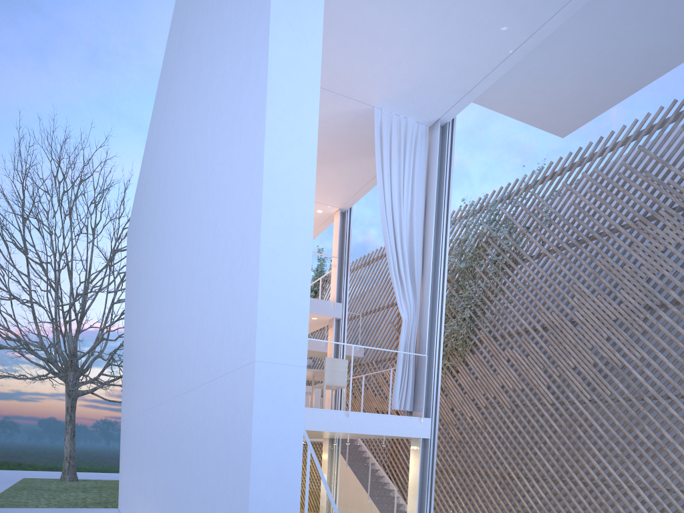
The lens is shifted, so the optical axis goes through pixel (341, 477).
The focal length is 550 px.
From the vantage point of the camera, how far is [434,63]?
371 centimetres

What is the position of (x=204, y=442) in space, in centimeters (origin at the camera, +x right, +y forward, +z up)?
(-66, 265, 17)

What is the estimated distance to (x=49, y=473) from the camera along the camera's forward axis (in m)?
16.3

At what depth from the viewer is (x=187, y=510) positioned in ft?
9.98

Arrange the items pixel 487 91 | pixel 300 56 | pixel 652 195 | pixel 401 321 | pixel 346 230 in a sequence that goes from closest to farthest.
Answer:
1. pixel 300 56
2. pixel 487 91
3. pixel 652 195
4. pixel 346 230
5. pixel 401 321

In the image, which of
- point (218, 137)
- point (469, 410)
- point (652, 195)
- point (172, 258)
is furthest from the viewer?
point (469, 410)

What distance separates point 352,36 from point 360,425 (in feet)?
8.24

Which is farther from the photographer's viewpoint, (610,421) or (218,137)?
(610,421)

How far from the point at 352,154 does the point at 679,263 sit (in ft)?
11.5

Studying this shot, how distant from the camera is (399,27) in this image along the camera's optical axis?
3417 mm

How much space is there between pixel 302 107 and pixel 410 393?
2.71 m

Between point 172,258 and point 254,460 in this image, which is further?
point 172,258

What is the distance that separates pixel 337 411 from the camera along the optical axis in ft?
13.5

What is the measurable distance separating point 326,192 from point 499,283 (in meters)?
2.11

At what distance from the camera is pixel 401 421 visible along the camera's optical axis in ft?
14.2

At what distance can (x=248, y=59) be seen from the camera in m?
2.10

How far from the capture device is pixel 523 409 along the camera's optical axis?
19.0 ft

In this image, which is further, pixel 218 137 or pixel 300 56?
pixel 218 137

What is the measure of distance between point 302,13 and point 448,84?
252cm

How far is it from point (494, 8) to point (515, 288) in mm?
2948

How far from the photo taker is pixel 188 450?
3054mm

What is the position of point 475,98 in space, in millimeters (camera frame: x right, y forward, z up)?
(987, 4049, 2792)

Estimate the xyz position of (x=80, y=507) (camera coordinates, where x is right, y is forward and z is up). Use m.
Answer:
(-4.12, 8.65, -0.48)
